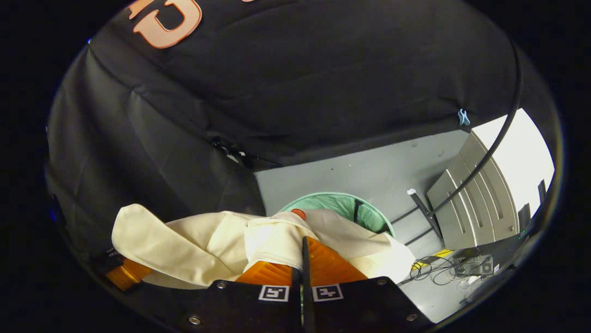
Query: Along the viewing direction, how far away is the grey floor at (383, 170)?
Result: The grey floor at (383, 170) has a depth from the camera of 947 millimeters.
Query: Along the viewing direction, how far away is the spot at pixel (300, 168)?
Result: The spot at pixel (300, 168) has a depth from the camera of 1145 millimeters.
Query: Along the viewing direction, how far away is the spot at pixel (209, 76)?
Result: The spot at pixel (209, 76) has a depth from the camera of 558 millimeters.
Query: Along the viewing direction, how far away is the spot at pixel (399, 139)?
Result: The spot at pixel (399, 139) has a depth from the camera of 963 millimeters.
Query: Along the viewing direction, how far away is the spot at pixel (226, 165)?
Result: The spot at pixel (226, 165) has a depth from the camera of 1014 millimeters.
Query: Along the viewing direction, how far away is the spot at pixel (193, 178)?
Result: The spot at pixel (193, 178) has a depth from the camera of 779 millimeters.
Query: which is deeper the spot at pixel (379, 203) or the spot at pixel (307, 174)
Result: Given the spot at pixel (379, 203) and the spot at pixel (307, 174), the farther one from the lens is the spot at pixel (307, 174).
